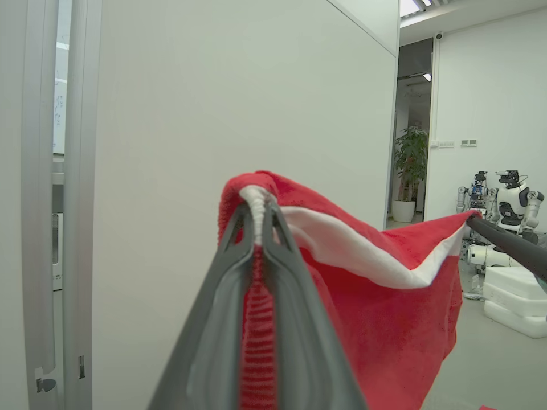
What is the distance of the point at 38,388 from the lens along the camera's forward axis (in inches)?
13.20

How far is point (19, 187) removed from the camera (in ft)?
1.00

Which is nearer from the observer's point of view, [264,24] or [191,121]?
[191,121]

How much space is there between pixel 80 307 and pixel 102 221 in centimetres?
12.6

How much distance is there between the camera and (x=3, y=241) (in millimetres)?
298

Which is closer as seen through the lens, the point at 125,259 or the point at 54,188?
the point at 54,188

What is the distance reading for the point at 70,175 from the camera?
0.34 meters

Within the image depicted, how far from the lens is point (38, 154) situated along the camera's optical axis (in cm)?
31.7

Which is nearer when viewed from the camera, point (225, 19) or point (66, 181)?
point (66, 181)

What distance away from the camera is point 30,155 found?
31.0 cm

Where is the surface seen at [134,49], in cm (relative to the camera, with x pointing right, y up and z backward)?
(-20.7, 23.3, -38.4)

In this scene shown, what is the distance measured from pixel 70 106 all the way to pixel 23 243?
0.19 metres

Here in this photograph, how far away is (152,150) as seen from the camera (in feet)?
1.37

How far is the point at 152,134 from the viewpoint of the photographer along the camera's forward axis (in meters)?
0.42

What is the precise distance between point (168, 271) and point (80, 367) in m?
0.18

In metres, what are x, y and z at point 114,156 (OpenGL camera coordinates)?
(-0.232, 0.071, -0.380)

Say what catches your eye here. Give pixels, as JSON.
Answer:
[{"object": "red garment", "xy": [396, 318]}]

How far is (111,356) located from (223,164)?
0.36 m
